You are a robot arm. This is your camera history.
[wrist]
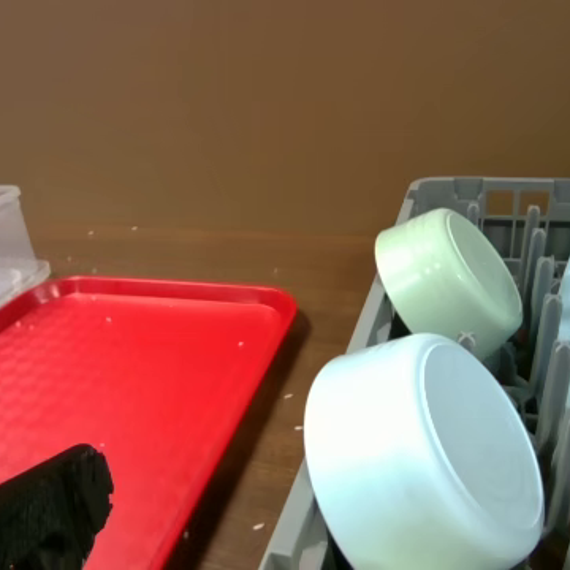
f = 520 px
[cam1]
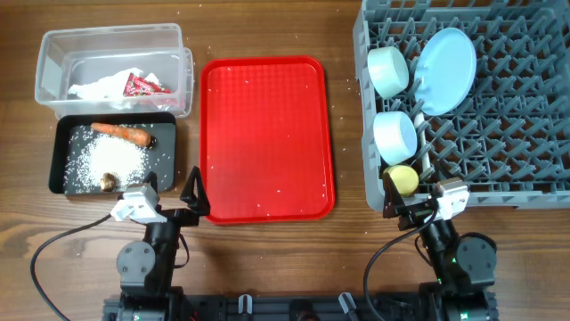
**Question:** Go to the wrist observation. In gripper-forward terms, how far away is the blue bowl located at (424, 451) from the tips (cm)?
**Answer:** approximately 8.2 centimeters

